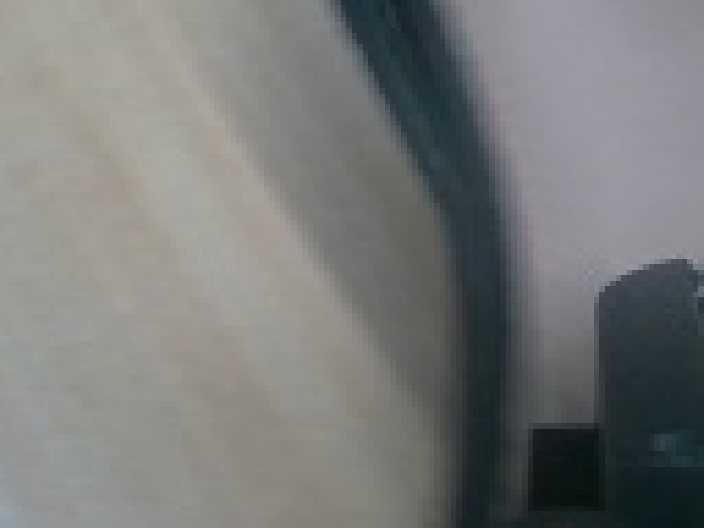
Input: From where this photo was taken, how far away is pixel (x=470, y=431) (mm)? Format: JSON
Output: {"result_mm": 161}
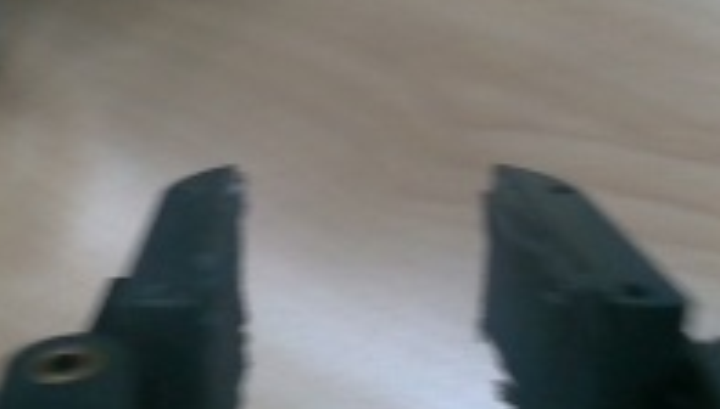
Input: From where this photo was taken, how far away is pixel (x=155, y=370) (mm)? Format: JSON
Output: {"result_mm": 73}
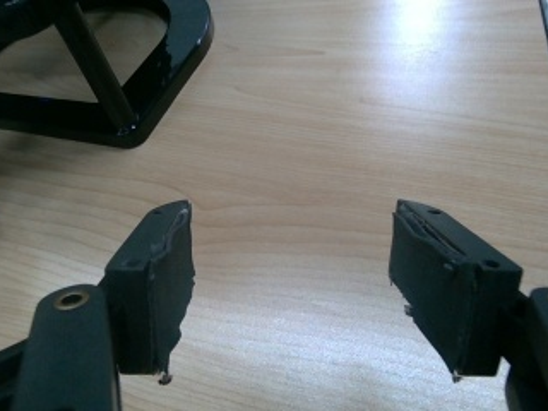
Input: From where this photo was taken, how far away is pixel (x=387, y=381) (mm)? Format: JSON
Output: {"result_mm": 153}
